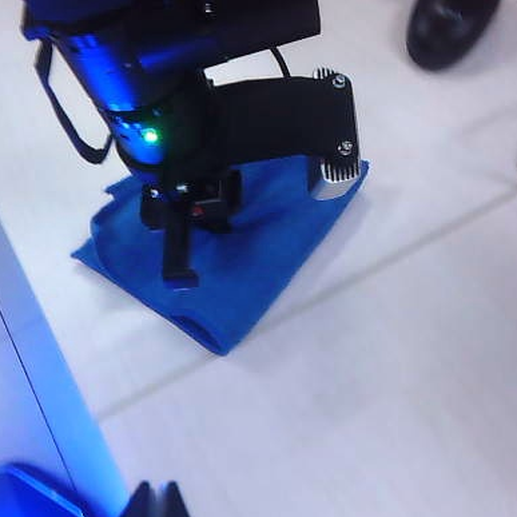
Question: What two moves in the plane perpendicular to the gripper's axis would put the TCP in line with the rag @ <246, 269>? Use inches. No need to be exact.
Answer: To center the rag @ <246, 269> on the tool axis, the gripper moves 1 in right and 5 in down.

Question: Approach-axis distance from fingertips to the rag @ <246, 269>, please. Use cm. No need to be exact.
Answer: For the fingertips to be even with the rag @ <246, 269>, the arm must advance 28 cm.

